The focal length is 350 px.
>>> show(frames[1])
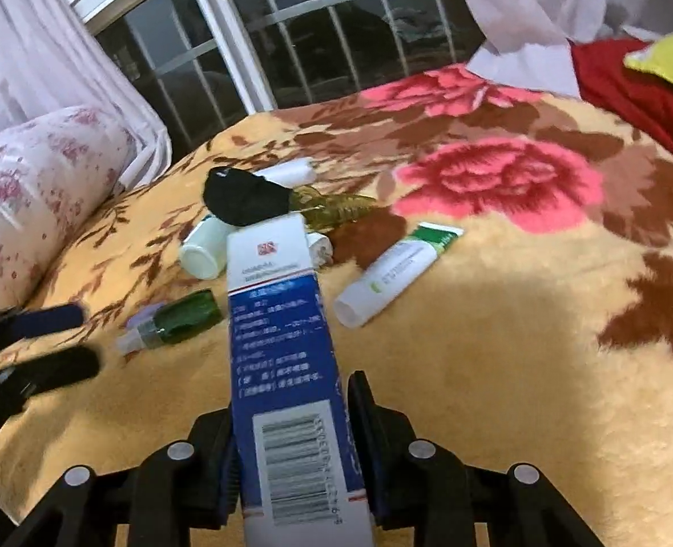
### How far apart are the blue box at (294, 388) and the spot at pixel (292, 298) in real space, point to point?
It comes to 3.0 centimetres.

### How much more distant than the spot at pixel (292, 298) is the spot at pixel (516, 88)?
31.7 centimetres, approximately.

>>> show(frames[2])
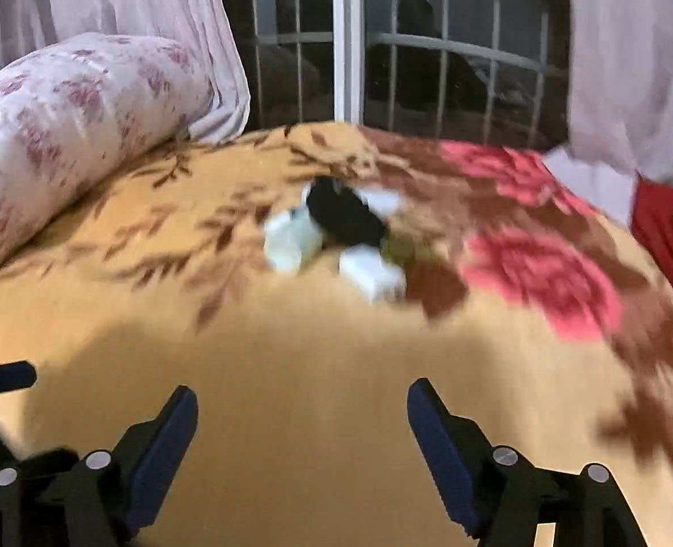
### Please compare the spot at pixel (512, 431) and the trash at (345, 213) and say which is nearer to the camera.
That would be the spot at pixel (512, 431).

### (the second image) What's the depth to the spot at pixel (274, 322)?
Its depth is about 26.5 centimetres.

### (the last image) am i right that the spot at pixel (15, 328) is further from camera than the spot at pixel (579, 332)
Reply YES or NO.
NO

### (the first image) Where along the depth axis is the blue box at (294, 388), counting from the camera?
8.5 centimetres.

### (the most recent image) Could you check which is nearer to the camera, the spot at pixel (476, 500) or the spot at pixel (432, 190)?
The spot at pixel (476, 500) is closest.

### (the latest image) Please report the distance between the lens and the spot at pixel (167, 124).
It's about 58.4 centimetres away.

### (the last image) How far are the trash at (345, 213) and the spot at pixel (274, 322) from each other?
Roughly 11.9 centimetres in a straight line.

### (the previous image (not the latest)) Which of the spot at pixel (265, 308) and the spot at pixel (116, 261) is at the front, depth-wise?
That's the spot at pixel (265, 308).

